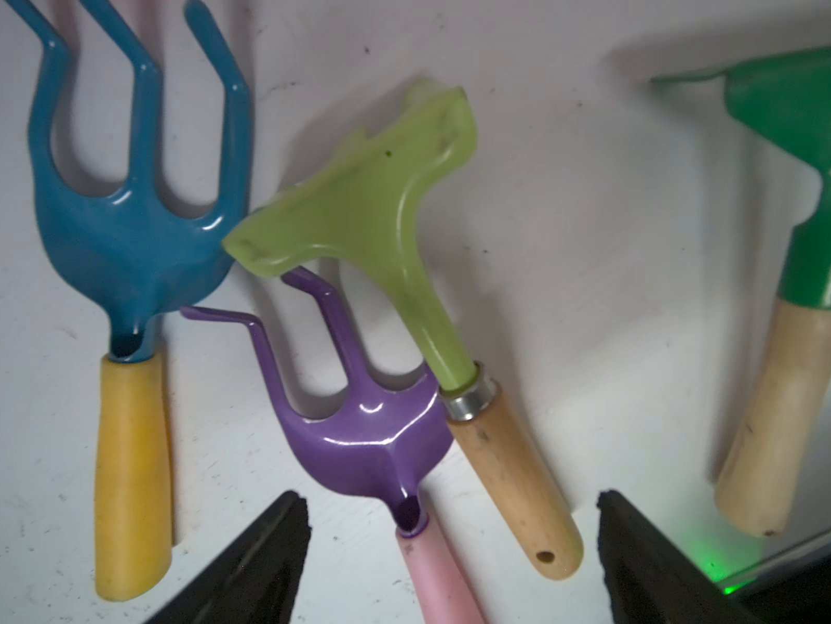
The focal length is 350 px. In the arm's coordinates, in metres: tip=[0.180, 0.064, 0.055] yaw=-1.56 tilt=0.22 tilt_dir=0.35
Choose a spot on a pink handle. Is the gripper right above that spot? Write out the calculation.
Pink handle: pixel (443, 592)
Spot straight below the gripper: (453, 451)
Offset right in the picture ≈ -0.004 m
Offset up in the picture ≈ -0.070 m
Picture right, in the arm's axes = (cos(yaw), sin(yaw)) = (cos(-1.56), sin(-1.56)) = (0.011, -1.000)
Picture up, in the arm's axes = (-sin(yaw), cos(yaw)) = (1.000, 0.011)
Move = offset right × picture right + offset up × picture up = -0.004 × (0.011, -1.000) + (-0.070) × (1.000, 0.011) = (-0.070, 0.003) m
Target = tip + move = (0.180, 0.064) + (-0.070, 0.003) = (0.110, 0.067) m
Length of the move = √((-0.070)² + 0.003²) = 0.070 m
Lined up (within 0.02 m)? 0.070 ≥ 0.02, so no
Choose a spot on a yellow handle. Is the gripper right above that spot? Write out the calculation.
Yellow handle: pixel (132, 451)
Spot straight below the gripper: (453, 451)
Offset right in the picture ≈ -0.122 m
Offset up in the picture ≈ -0.010 m
Picture right, in the arm's axes = (cos(yaw), sin(yaw)) = (cos(-1.56), sin(-1.56)) = (0.011, -1.000)
Picture up, in the arm's axes = (-sin(yaw), cos(yaw)) = (1.000, 0.011)
Move = offset right × picture right + offset up × picture up = -0.122 × (0.011, -1.000) + (-0.010) × (1.000, 0.011) = (-0.011, 0.122) m
Target = tip + move = (0.180, 0.064) + (-0.011, 0.122) = (0.169, 0.186) m
Length of the move = √((-0.011)² + 0.122²) = 0.122 m
Lined up (within 0.02 m)? 0.122 ≥ 0.02, so no
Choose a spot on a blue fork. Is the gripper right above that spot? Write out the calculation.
Blue fork: pixel (146, 261)
Spot straight below the gripper: (453, 451)
Offset right in the picture ≈ -0.112 m
Offset up in the picture ≈ 0.056 m
Picture right, in the arm's axes = (cos(yaw), sin(yaw)) = (cos(-1.56), sin(-1.56)) = (0.011, -1.000)
Picture up, in the arm's axes = (-sin(yaw), cos(yaw)) = (1.000, 0.011)
Move = offset right × picture right + offset up × picture up = -0.112 × (0.011, -1.000) + 0.056 × (1.000, 0.011) = (0.055, 0.113) m
Target = tip + move = (0.180, 0.064) + (0.055, 0.113) = (0.235, 0.177) m
Length of the move = √(0.055² + 0.113²) = 0.126 m
Lined up (within 0.02 m)? 0.126 ≥ 0.02, so no
